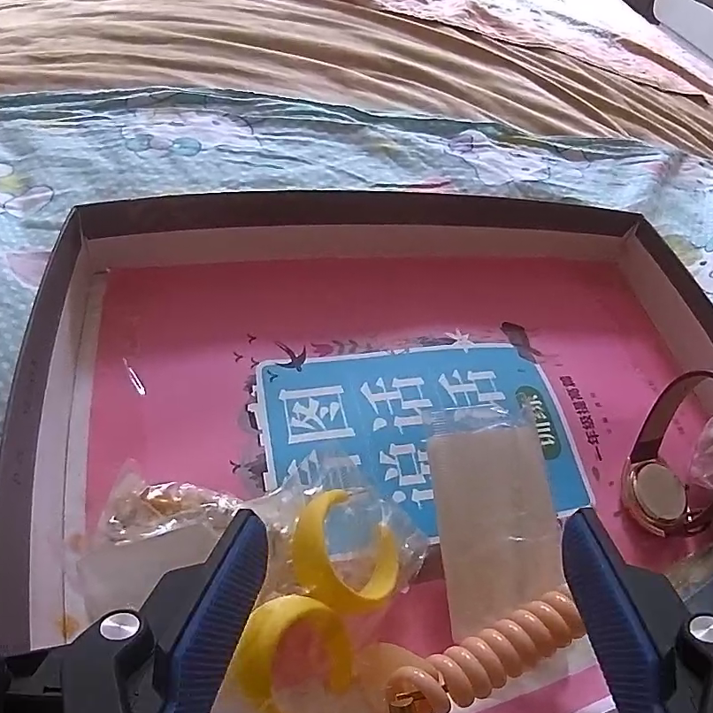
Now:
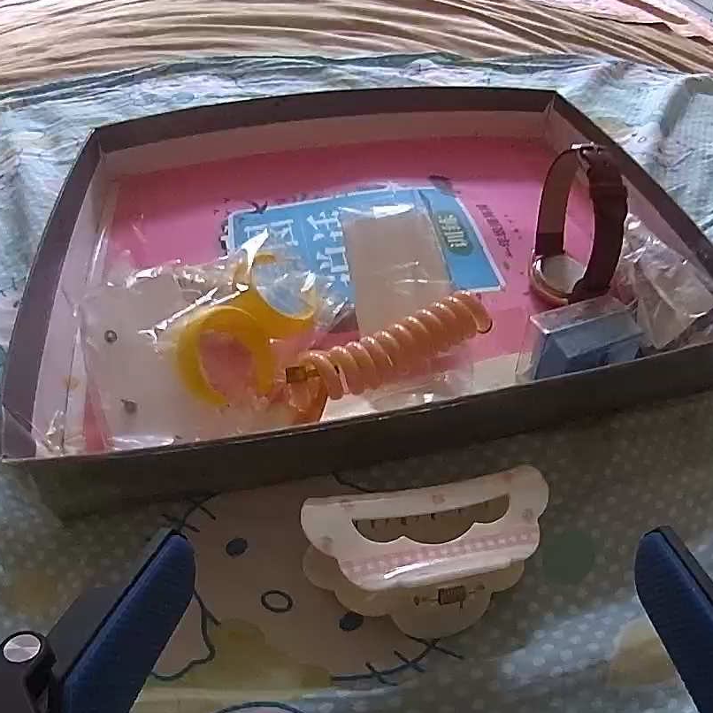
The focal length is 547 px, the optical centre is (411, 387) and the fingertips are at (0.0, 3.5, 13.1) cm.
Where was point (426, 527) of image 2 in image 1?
out of view
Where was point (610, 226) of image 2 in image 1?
out of view
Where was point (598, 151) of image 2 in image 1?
out of view
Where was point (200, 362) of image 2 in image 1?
[270, 682]
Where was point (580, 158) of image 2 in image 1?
out of view
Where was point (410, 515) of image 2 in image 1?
out of view
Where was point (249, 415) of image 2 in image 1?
out of view
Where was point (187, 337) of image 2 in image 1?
[251, 650]
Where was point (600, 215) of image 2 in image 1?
out of view
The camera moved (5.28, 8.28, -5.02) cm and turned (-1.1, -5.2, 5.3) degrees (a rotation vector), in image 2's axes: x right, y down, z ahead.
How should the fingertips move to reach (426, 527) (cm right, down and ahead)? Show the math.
In image 1: out of view, so can't triangulate
Depth by eye ≈ 15.6 cm
Right of the camera = (x - centre x) * depth / focal length = (426 - 411) * 15.6 / 547 = 0.4 cm
Down from the camera = (y - centre y) * depth / focal length = (527 - 387) * 15.6 / 547 = 4.0 cm
Offset = (right, down, depth) - fingertips = (0.4, 4.0, 15.6) - (0.0, 3.5, 13.1) = (0.4, 0.5, 2.5) cm
Between the fingers? no
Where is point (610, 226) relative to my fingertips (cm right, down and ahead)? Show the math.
In image 1: out of view, so can't triangulate
Depth by eye ≈ 20.6 cm
Right of the camera ≈ 8.1 cm
Down from the camera ≈ -6.6 cm
Offset = (right, down, depth) - fingertips = (8.1, -6.6, 20.6) - (0.0, 3.5, 13.1) = (8.1, -10.1, 7.5) cm
Between the fingers? no
